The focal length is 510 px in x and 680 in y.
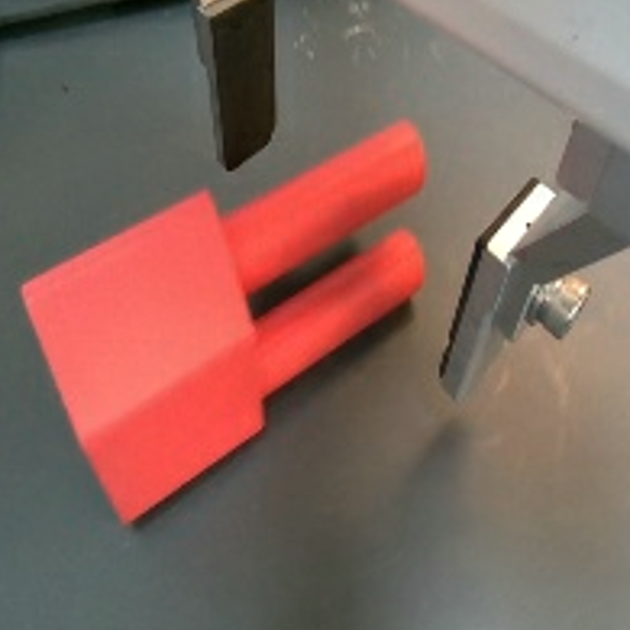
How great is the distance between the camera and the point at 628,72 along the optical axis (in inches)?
2.27

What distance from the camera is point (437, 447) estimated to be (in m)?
0.142

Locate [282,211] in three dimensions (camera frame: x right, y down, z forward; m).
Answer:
(-0.008, -0.019, 0.125)

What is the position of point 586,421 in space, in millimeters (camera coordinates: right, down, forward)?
(78, 23, 144)

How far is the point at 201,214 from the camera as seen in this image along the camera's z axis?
11.0 centimetres

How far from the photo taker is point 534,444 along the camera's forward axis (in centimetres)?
14.1

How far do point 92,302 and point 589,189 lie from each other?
3.79 inches

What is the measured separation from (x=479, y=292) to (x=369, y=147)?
43 mm

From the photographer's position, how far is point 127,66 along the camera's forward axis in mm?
233

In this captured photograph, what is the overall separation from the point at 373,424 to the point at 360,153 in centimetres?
5.7

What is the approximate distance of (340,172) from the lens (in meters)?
0.131

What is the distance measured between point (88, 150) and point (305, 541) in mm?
151

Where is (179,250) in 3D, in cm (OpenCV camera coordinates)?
(-2.9, -1.0, 10.8)

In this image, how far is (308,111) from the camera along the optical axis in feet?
0.700

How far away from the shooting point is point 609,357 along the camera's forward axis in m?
0.153

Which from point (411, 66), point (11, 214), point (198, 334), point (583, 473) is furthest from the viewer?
point (411, 66)

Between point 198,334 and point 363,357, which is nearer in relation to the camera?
point 198,334

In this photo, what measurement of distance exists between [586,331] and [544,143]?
6.8 centimetres

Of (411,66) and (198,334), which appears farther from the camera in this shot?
(411,66)

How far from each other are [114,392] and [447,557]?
0.282 feet

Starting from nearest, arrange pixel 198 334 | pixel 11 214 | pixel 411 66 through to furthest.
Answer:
pixel 198 334, pixel 11 214, pixel 411 66

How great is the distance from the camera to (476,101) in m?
0.213

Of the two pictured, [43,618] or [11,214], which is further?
[11,214]
